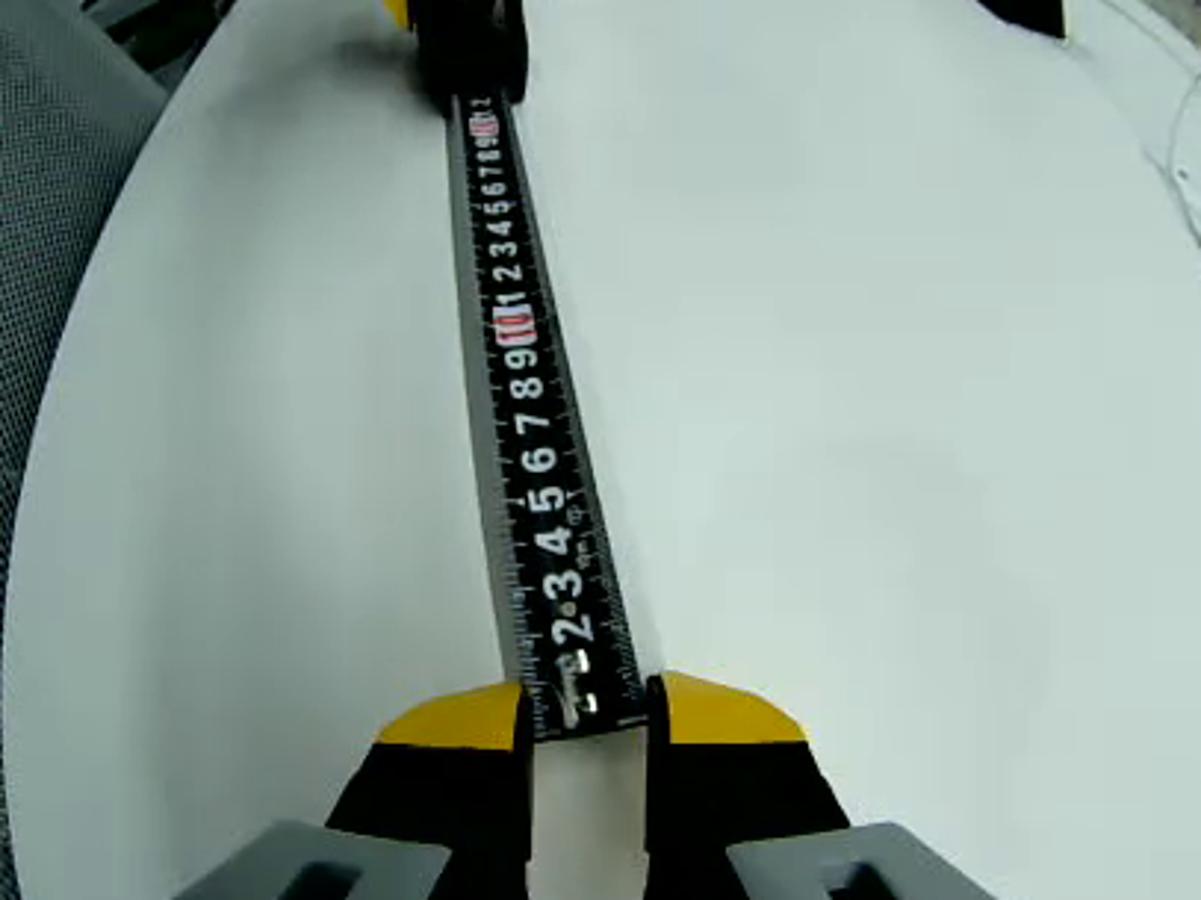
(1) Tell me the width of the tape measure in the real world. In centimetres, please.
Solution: 3 cm.
